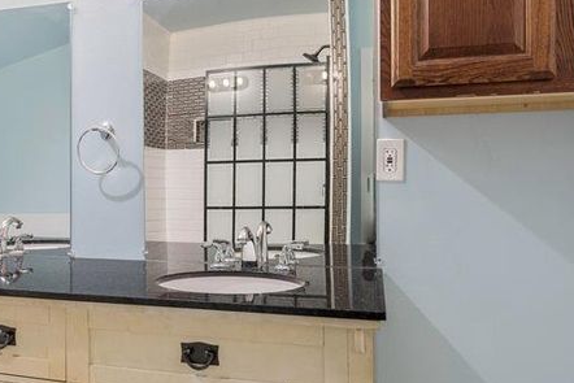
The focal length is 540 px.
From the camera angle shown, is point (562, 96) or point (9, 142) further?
point (9, 142)

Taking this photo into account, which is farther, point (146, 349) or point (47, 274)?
point (47, 274)

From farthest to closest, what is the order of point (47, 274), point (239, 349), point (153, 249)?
1. point (153, 249)
2. point (47, 274)
3. point (239, 349)

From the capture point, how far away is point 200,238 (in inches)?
69.1

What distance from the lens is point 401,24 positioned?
4.07 feet

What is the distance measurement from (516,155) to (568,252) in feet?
0.97

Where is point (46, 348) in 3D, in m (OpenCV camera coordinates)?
(-0.58, 0.38, 1.24)

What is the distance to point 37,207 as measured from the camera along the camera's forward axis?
1.90 metres

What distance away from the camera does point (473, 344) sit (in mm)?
1571

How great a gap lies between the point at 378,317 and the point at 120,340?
0.59m

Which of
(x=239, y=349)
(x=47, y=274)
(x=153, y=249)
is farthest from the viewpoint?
(x=153, y=249)

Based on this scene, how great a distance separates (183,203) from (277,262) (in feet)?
1.24

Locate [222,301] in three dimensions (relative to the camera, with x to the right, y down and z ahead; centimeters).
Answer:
(-14, 23, 113)

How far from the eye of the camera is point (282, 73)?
1679mm

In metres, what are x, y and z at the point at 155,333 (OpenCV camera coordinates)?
(-0.30, 0.32, 1.18)

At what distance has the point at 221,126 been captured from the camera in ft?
5.68

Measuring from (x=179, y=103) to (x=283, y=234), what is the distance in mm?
556

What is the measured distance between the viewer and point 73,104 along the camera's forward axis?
1.87 meters

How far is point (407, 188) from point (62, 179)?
1.19 m

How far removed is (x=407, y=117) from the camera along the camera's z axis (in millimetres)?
1594

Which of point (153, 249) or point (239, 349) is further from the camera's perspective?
point (153, 249)

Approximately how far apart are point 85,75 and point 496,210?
1.42 m

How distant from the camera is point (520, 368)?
1552 millimetres
